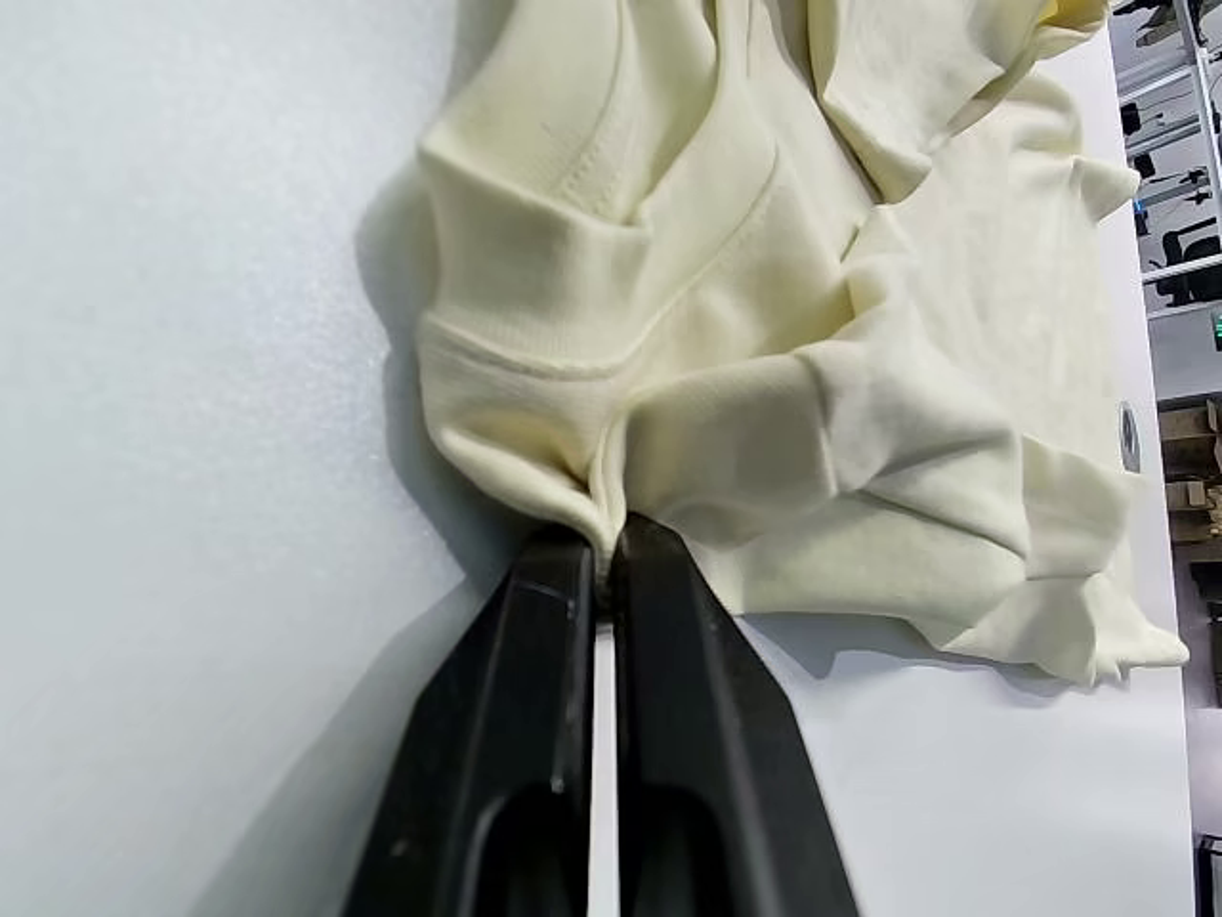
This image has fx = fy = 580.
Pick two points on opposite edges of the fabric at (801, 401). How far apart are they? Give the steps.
True size ≈ 12.0 cm
Edge pixels: (801, 67), (801, 610)
Apparent size = 610 - 67 = 543 px
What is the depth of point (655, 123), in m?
0.090
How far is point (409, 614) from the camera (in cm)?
7.6
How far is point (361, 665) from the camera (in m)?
0.072
